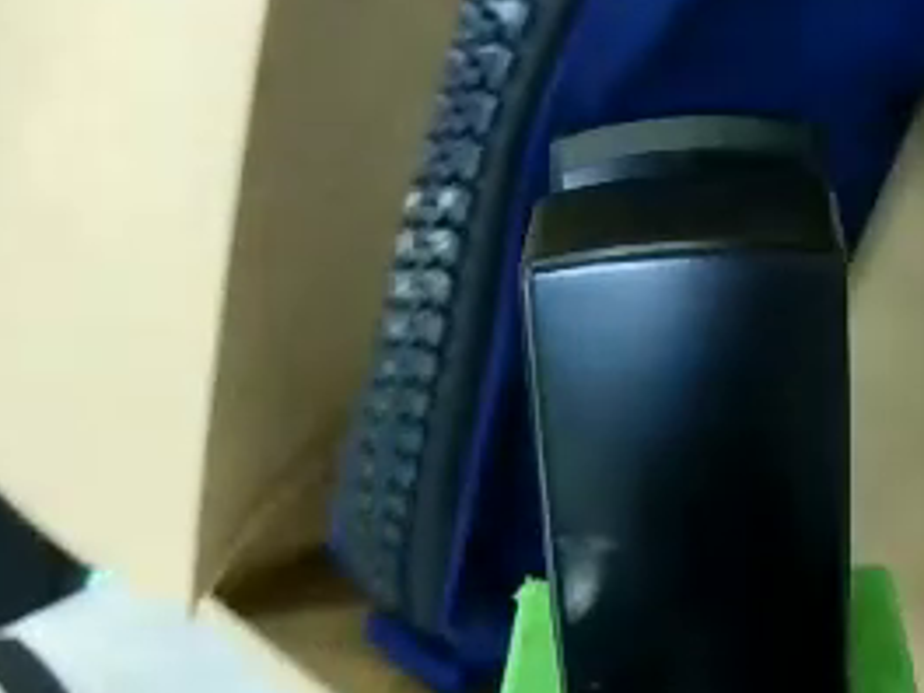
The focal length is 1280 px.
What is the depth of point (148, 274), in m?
0.265
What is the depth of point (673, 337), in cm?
10.5
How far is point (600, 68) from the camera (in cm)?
19.6
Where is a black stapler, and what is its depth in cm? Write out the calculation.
Position in the image: (698, 386)
Edge pixels: (555, 602), (849, 597)
Apparent size = sqrt((849 - 555)**2 + (602 - 597)**2) = 294 px
Real size ~ 2.6 cm
Depth = focal length * real size / apparent size = 1280 * 2.6 / 294 = 11.3 cm
